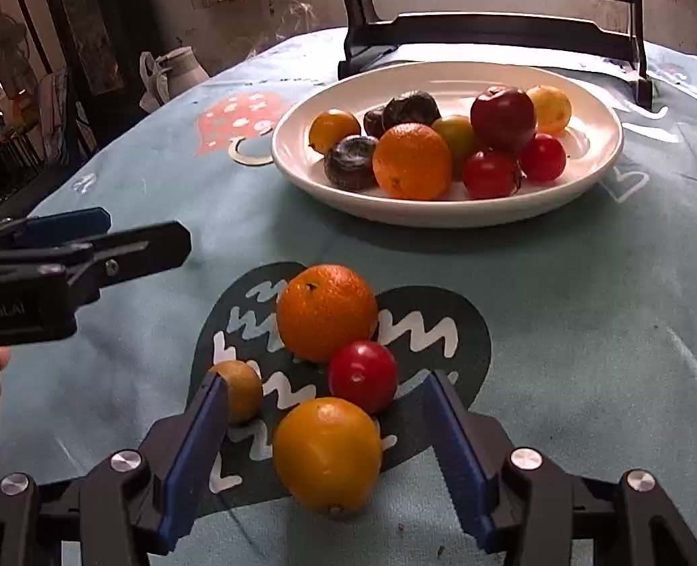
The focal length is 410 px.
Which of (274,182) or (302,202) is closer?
(302,202)

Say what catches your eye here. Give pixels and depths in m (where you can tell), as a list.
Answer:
- small glossy red fruit (362, 376): 0.148 m
- small dull tan fruit (242, 389): 0.161 m
- pale blue tablecloth (636, 388): 0.136 m
- white oval ceramic plate (589, 173)
- dimpled orange mandarin (328, 312): 0.165 m
- smooth yellow-orange fruit (328, 455): 0.121 m

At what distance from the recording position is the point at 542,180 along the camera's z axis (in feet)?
0.734

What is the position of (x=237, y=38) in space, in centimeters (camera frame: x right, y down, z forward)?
(-38.0, -85.5, 122.6)

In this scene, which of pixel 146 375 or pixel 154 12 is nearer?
pixel 146 375

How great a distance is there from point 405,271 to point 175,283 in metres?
0.141

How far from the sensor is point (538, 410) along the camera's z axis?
14.3 cm

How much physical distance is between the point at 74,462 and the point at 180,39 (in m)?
1.650

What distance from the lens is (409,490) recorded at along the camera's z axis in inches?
5.36

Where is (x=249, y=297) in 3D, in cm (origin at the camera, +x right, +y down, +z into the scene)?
(-5.4, 0.8, 22.0)

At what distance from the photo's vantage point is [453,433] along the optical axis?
89mm

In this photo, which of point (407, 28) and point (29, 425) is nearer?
point (29, 425)

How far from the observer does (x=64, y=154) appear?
59.79 inches

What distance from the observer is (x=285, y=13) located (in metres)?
1.000

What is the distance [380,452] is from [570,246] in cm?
14.9

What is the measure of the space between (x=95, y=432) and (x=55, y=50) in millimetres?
2111

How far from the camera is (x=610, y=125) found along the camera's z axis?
0.749 feet

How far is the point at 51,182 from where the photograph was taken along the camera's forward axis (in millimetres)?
1501
